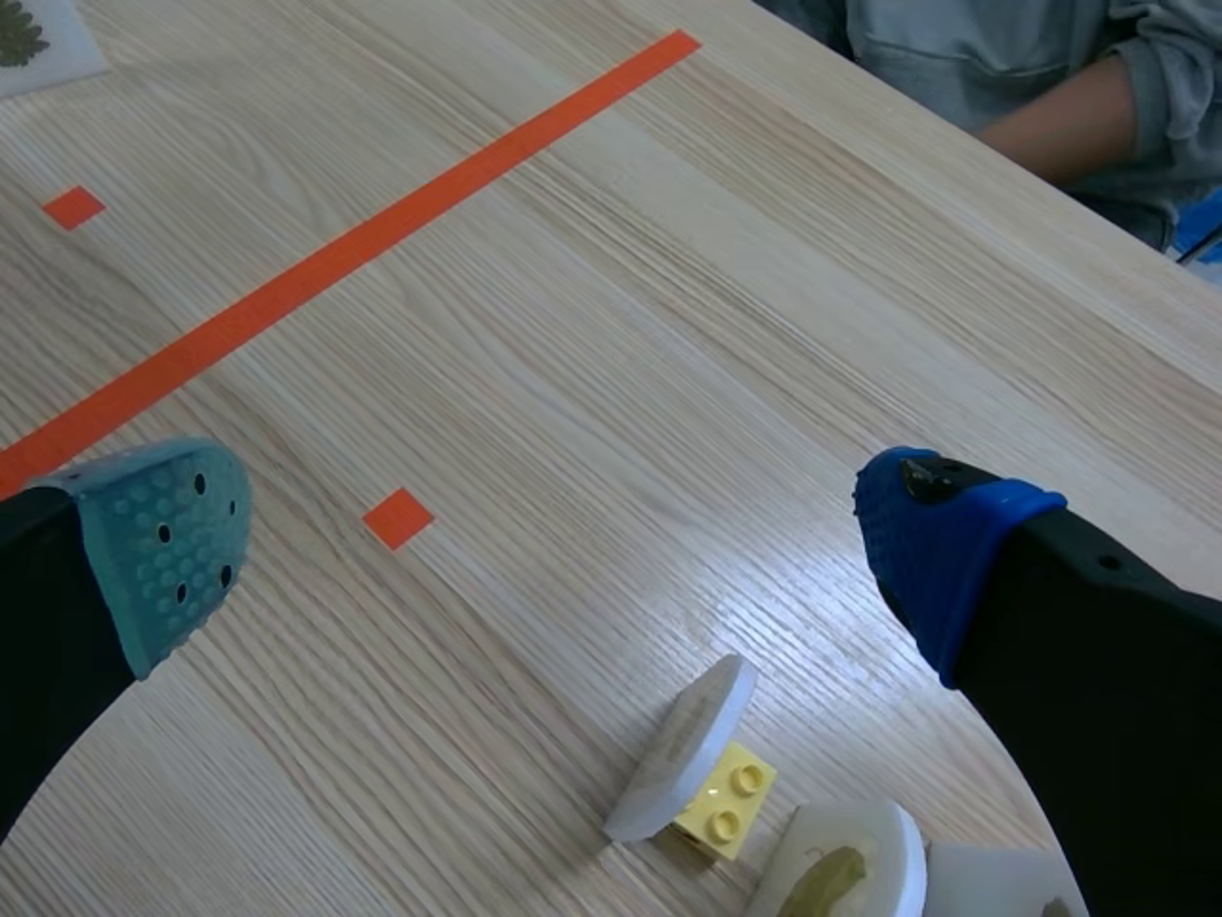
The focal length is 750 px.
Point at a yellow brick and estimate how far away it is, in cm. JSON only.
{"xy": [724, 799], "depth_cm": 23.8}
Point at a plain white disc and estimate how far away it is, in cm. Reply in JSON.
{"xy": [678, 751], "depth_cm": 20.1}
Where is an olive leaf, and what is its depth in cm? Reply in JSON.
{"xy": [841, 885], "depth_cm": 19.7}
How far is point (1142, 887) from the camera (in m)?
0.068
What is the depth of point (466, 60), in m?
0.416
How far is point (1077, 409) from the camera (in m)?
0.356
